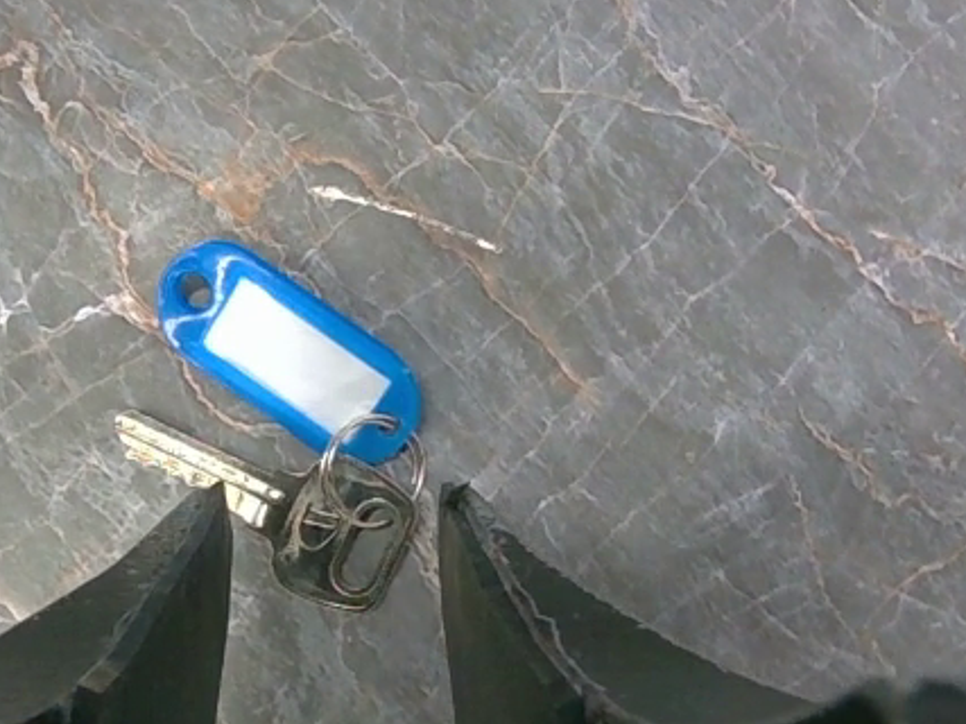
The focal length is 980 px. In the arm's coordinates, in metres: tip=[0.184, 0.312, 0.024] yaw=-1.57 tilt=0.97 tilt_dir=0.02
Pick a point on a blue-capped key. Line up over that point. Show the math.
Blue-capped key: at (252, 326)
Where the gripper would land: (336, 504)
Error right in the picture ~ -0.014 m
Error up in the picture ~ 0.029 m
Picture right, in the arm's axes = (cos(yaw), sin(yaw)) = (cos(-1.57), sin(-1.57)) = (0.001, -1.000)
Picture up, in the arm's axes = (-sin(yaw), cos(yaw)) = (1.000, 0.001)
Move = error right * picture right + error up * picture up = -0.014 * (0.001, -1.000) + 0.029 * (1.000, 0.001) = (0.029, 0.014) m
Goal = tip + move = (0.184, 0.312) + (0.029, 0.014) = (0.213, 0.326) m
Distance to move = sqrt(0.029**2 + 0.014**2) = 0.032 m
Already lined up (within 0.02 m)? 0.032 >= 0.02, so no
